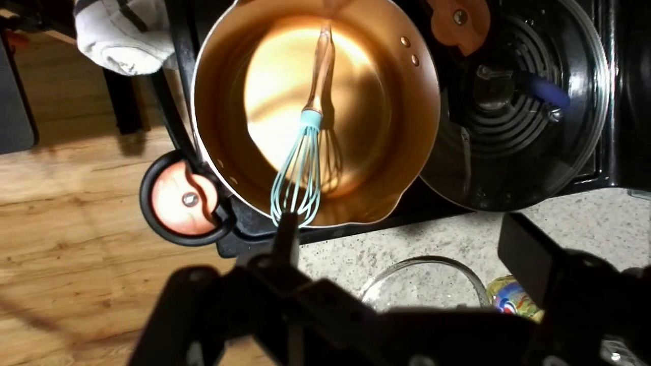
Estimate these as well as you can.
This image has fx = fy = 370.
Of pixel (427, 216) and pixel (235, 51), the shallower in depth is pixel (235, 51).
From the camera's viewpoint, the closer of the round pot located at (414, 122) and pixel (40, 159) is the round pot located at (414, 122).
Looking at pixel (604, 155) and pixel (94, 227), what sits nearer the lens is pixel (604, 155).
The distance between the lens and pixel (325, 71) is 0.450 m.
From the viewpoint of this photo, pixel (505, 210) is 0.548 m away.
